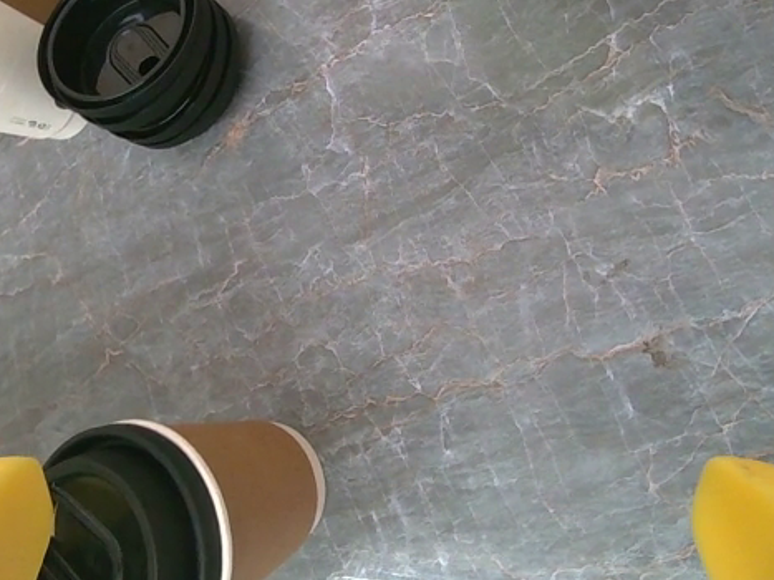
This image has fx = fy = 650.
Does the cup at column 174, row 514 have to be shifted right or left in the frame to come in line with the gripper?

Right

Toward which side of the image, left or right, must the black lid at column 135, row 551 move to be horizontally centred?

Right

